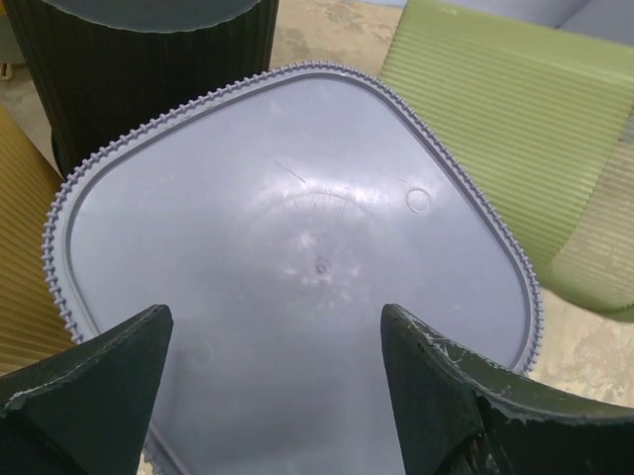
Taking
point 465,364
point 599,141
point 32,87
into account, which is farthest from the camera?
point 32,87

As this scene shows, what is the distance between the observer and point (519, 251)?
0.740 ft

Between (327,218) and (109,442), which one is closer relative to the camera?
(109,442)

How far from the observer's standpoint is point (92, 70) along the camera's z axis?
0.26 metres

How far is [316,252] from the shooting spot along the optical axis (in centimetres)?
19.7

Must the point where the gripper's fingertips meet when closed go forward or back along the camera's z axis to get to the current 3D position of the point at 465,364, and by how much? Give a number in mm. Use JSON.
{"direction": "back", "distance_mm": 55}

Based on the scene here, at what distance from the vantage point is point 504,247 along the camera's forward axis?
0.738ft

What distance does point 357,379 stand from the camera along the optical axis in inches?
7.21

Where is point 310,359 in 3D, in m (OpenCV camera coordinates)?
(-0.003, 0.052, 0.181)

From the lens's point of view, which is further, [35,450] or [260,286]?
[260,286]

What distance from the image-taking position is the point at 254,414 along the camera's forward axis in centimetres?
16.7

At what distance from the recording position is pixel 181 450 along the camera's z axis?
6.14 inches

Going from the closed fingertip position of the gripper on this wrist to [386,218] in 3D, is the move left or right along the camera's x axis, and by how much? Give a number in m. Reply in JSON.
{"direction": "right", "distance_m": 0.048}

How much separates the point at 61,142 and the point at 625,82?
0.48 metres

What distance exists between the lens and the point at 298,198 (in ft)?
0.67

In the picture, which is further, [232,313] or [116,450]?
[232,313]

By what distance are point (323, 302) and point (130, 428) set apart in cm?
10.0

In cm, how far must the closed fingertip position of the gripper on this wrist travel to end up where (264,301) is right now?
3.7

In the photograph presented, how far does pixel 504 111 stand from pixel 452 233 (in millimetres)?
190

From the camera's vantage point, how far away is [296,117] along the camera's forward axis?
21.7cm

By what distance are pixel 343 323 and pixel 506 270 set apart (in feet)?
0.31

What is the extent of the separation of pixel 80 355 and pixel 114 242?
0.298 ft

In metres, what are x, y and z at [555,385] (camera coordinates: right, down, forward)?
(0.305, 0.190, 0.553)

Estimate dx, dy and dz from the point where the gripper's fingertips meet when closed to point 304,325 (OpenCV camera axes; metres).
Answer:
(0.008, 0.012, 0.037)

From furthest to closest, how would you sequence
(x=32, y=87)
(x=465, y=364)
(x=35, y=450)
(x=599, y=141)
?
1. (x=32, y=87)
2. (x=599, y=141)
3. (x=465, y=364)
4. (x=35, y=450)

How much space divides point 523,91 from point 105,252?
34.1cm

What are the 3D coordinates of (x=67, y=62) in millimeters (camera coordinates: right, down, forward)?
(-157, -110, 261)
